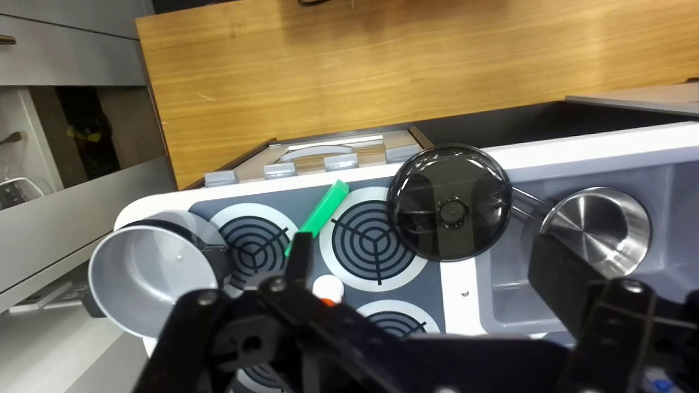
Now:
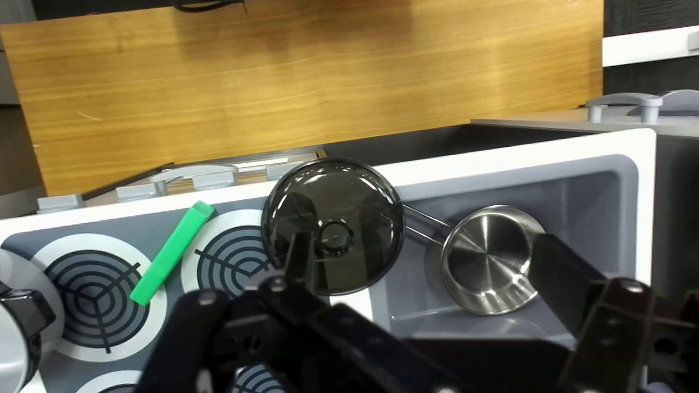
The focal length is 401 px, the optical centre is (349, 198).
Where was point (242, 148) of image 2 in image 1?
[336, 125]
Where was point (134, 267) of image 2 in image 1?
[283, 231]
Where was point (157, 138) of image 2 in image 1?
[263, 116]
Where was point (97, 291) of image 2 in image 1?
[255, 248]
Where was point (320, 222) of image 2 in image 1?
[437, 200]
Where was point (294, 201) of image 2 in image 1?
[415, 182]
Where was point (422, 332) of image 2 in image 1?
[516, 299]
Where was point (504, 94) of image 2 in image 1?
[603, 68]
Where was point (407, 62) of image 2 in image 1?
[500, 38]
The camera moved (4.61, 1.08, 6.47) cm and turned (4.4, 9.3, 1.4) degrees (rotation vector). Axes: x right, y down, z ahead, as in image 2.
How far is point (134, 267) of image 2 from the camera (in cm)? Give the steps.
Same point in image 1: (283, 231)
Lens distortion: small
Corrected for the turn = (283, 231) rotated by (-4.4, -9.3, -1.4) degrees = (214, 267)
Disparity in x = 214 - 134 = 80 px
Pixels from centre = 214 - 349 = -135 px
Depth = (focal length * move right - pixels from centre * move ahead) / disparity = (401 * 4.61 - (-135) * 6.47) / 80 = (1848.61 - (-873.45)) / 80 = 2722.06 / 80 = 34.0 cm
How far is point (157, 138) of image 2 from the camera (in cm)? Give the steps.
Same point in image 1: (263, 116)
Lens distortion: small
Corrected for the turn = (263, 116) rotated by (-4.4, -9.3, -1.4) degrees = (192, 147)
Disparity in x = 192 - 157 = 35 px
Pixels from centre = 192 - 349 = -157 px
Depth = (focal length * move right - pixels from centre * move ahead) / disparity = (401 * 4.61 - (-157) * 6.47) / 35 = (1848.61 - (-1015.79)) / 35 = 2864.4 / 35 = 81.8 cm
